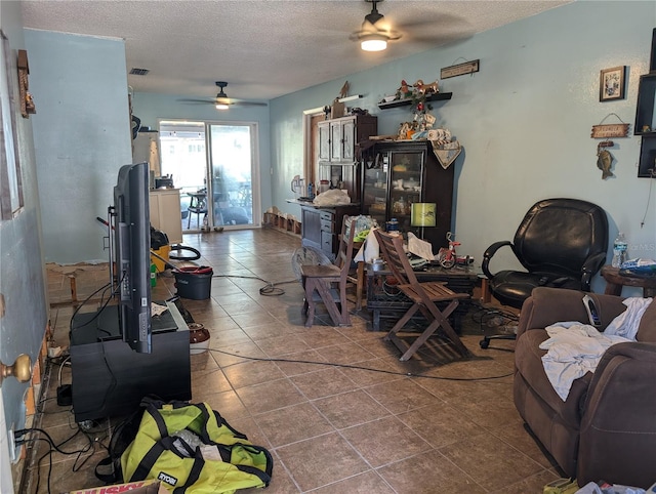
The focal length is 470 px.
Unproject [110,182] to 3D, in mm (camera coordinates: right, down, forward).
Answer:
(-2127, -626, 4578)

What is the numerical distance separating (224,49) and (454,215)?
2896 millimetres

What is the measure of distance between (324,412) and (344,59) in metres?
4.15

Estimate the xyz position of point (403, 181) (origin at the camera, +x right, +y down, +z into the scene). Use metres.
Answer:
(0.78, -0.67, 4.86)

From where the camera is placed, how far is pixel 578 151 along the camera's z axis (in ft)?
11.5

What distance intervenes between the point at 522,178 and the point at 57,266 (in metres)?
4.31

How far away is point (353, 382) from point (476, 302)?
195 cm

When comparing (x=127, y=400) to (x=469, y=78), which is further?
(x=469, y=78)

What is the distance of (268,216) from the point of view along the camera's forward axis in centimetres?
915

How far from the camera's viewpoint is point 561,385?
188 cm

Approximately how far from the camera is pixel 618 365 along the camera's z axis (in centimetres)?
168

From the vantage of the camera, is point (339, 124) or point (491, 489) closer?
point (491, 489)

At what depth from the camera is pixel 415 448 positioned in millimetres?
2213

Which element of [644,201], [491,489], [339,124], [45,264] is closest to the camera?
[491,489]

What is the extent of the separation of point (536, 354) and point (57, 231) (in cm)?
424

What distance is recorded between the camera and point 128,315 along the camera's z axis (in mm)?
2139

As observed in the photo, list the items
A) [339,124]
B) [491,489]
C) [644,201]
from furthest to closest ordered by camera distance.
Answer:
[339,124] → [644,201] → [491,489]

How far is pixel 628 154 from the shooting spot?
316 centimetres

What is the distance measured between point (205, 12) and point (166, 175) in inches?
189

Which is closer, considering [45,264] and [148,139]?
[45,264]

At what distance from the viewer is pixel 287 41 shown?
4508 millimetres

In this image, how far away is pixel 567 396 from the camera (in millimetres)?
1852

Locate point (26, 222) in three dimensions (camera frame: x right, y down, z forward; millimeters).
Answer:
(-1754, -140, 2725)
